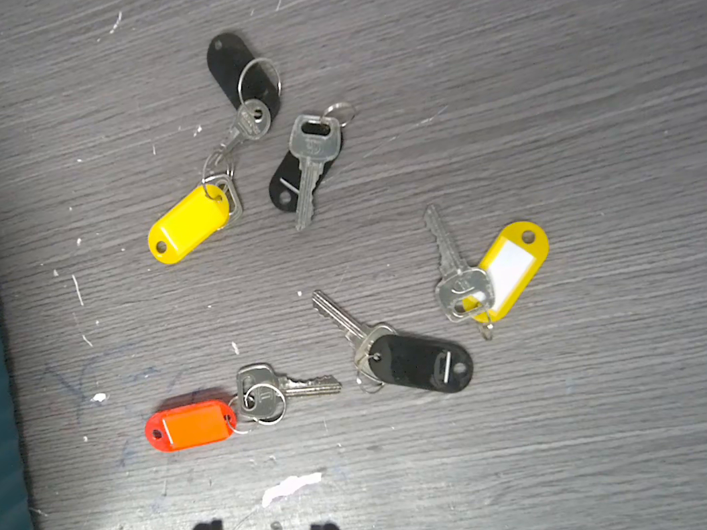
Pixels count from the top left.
Input: Camera distance of point (47, 23)? Use metres. Roughly is fine. Number only.
Output: 0.23
Input: How far away from the viewer does point (91, 489) sit? Use metres. Roughly is fine. Number only.
Output: 0.23
Input: How far from the camera would you say point (383, 222) is? Use metres. Roughly is fine. Number only.
Output: 0.23
Input: I want to know how far point (657, 311) is from the camera. Use metres. Roughly is fine. Number only.
Output: 0.23
